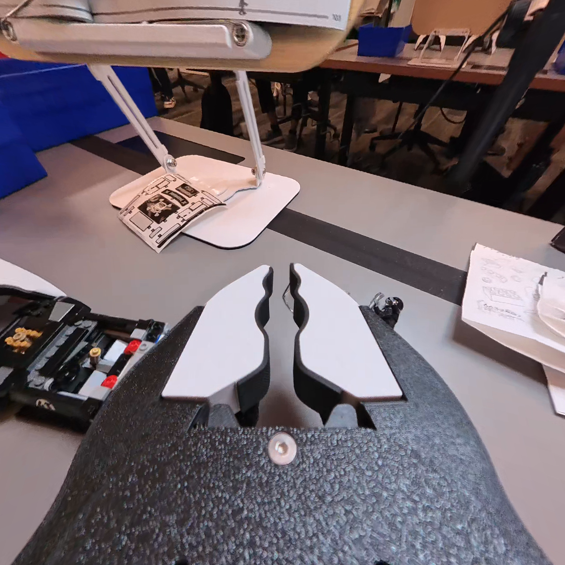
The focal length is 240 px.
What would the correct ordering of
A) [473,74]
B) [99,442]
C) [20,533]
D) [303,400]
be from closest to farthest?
[99,442] → [303,400] → [20,533] → [473,74]

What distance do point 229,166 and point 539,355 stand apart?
1.325ft

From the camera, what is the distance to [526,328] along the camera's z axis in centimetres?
16.5

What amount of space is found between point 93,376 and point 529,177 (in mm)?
2090

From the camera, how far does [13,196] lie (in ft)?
1.08

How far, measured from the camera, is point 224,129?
2.25m

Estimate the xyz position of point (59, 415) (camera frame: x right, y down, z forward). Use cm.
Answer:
(-14.3, 8.5, 15.3)

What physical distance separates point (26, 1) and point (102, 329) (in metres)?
0.24

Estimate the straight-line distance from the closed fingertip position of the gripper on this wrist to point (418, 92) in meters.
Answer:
1.47

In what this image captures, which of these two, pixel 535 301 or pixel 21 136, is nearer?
pixel 535 301

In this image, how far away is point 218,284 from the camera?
0.23m

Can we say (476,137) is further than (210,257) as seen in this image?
Yes

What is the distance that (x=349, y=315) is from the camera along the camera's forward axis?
9.1 centimetres

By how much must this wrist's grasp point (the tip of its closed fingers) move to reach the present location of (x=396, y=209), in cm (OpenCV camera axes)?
(14.6, -8.5, 15.9)

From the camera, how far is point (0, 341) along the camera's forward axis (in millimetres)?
157

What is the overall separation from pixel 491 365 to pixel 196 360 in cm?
20.7

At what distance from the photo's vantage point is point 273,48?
0.549 ft

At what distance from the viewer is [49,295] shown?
7.23 inches

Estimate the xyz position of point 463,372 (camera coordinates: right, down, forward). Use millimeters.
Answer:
(129, 64, 169)

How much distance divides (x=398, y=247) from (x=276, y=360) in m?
0.18

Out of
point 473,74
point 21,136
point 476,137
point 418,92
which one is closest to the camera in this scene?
point 476,137

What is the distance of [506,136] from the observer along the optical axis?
230.7 cm

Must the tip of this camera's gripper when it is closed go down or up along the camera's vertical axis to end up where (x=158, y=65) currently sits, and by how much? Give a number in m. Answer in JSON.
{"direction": "up", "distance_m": 0.168}

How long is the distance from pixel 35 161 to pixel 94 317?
347mm

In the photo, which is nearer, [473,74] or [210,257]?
[210,257]

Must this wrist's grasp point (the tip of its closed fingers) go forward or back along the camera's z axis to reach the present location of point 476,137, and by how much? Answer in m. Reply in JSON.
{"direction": "forward", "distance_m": 0.150}

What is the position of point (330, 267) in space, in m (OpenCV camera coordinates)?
(0.048, -0.016, 0.238)
